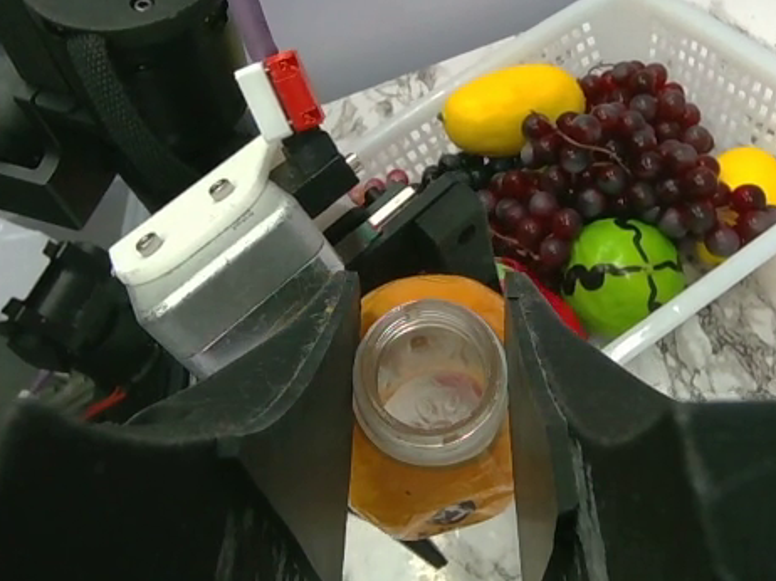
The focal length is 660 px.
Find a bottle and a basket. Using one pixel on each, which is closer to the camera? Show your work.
Bottle: pixel (430, 462), depth: about 12.9 cm
Basket: pixel (758, 101), depth: about 45.7 cm
Compare the depths: 12.9 < 45.7
Answer: bottle
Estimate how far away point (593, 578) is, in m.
0.06
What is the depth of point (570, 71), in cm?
54.8
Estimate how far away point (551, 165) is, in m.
0.46
